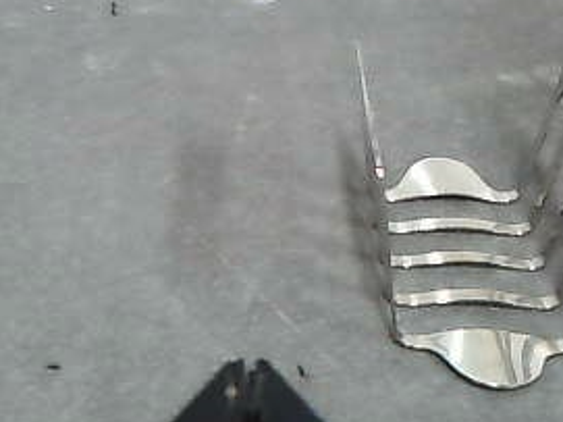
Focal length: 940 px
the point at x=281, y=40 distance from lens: 17.8 in
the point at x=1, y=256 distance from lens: 12.4 in
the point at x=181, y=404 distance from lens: 10.5 in
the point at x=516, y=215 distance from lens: 13.6 in
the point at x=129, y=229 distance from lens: 13.0 in
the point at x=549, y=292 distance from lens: 12.3 in
